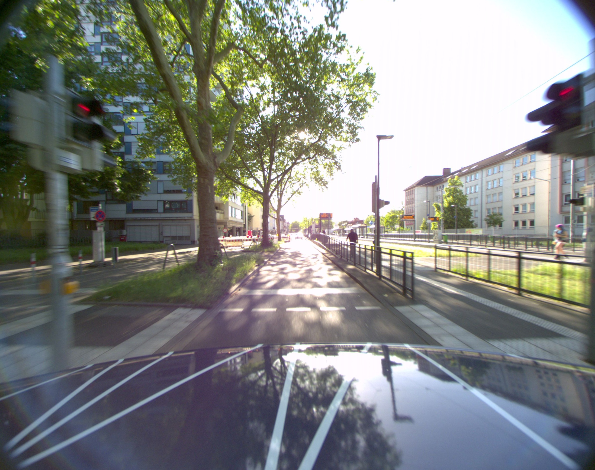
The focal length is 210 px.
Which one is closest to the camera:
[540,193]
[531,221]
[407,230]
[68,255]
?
[68,255]

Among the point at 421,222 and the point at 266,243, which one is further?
the point at 421,222

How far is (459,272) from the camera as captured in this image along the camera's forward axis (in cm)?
705

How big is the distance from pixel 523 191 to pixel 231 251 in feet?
190

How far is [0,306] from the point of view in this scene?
508 centimetres

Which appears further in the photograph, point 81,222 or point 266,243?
point 81,222

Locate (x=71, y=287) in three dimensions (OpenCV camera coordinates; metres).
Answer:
(-7.30, 1.71, 6.80)

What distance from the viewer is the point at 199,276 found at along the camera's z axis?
674cm

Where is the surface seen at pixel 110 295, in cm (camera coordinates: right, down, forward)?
(-431, 139, 486)

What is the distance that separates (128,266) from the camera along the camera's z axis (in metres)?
11.8

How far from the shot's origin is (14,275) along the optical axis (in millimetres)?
8616

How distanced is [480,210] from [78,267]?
71135 mm

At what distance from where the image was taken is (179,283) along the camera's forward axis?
606cm

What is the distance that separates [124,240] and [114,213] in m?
4.02

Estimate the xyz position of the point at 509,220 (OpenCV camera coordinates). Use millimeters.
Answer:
(45658, -2955, 45500)

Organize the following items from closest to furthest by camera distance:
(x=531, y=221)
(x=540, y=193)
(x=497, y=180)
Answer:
1. (x=540, y=193)
2. (x=531, y=221)
3. (x=497, y=180)

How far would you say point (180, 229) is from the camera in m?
29.8

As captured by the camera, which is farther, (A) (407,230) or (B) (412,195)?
(B) (412,195)

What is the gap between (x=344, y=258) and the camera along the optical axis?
11.1m

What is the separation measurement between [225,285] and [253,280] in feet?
5.62

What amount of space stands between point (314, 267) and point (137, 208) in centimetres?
3126

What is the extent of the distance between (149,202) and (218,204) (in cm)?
947

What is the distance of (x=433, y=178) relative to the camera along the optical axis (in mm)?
72989
